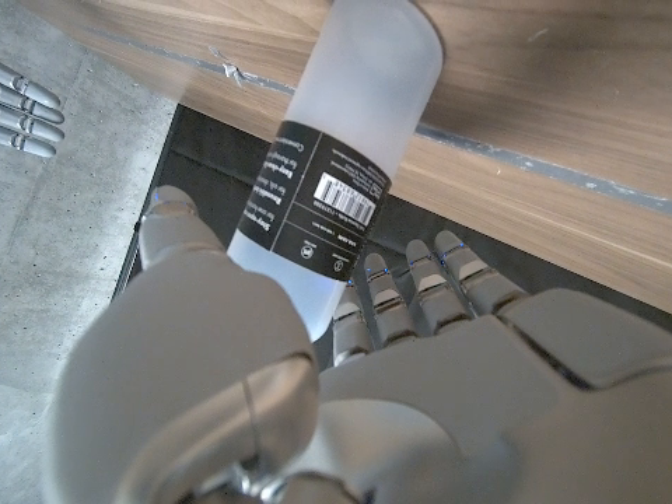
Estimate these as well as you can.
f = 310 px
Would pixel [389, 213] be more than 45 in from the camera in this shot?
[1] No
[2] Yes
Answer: [1] No
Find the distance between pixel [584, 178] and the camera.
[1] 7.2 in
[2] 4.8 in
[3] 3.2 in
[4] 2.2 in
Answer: [1] 7.2 in
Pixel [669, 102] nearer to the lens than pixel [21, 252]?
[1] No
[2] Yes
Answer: [2] Yes
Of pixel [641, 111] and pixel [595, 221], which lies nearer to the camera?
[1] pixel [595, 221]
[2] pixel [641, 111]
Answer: [2] pixel [641, 111]
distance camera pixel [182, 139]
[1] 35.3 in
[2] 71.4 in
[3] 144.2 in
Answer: [1] 35.3 in
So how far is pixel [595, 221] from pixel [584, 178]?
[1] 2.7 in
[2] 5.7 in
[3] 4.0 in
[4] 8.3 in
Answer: [1] 2.7 in
